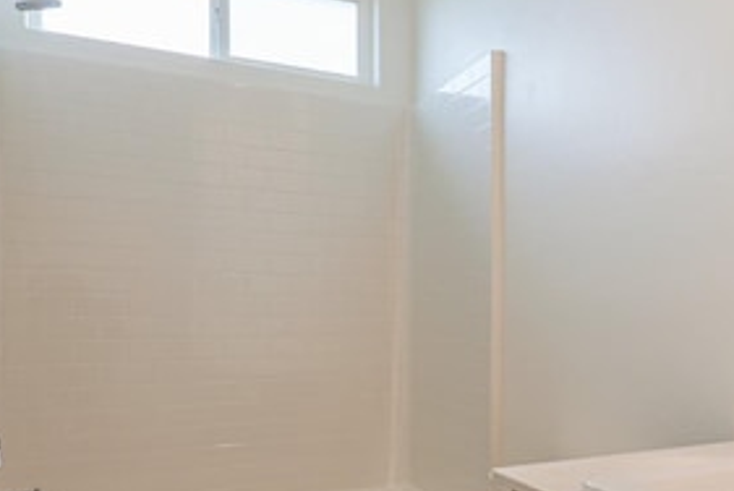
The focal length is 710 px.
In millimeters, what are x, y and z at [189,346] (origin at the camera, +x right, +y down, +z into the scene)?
(-641, 396, 2867)

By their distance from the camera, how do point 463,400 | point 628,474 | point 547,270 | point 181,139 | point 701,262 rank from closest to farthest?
point 628,474
point 701,262
point 547,270
point 463,400
point 181,139

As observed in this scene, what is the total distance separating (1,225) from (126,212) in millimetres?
384

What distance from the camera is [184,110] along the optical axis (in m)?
2.94

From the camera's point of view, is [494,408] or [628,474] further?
[494,408]

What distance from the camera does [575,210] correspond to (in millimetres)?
1911

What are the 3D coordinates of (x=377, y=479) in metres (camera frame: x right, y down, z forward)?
(0.06, 1.00, 3.02)

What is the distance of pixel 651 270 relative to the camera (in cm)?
158

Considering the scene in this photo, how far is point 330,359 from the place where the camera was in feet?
9.90

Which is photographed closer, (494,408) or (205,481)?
(494,408)

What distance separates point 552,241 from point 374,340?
1.24 m

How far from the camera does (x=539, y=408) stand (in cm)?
203

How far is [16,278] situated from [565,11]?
204 centimetres

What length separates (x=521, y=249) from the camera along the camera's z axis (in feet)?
7.20

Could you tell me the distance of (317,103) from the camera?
3082mm

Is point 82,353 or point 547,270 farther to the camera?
point 82,353

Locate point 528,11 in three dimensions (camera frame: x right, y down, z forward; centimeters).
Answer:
(51, -71, 222)

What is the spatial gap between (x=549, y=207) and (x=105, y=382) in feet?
5.73

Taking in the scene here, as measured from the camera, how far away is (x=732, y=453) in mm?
1157

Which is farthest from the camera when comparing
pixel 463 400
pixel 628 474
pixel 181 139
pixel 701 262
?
pixel 181 139

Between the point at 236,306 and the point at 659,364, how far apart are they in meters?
1.82

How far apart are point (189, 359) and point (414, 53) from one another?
1.58 m

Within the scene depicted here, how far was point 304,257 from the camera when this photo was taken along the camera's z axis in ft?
9.92
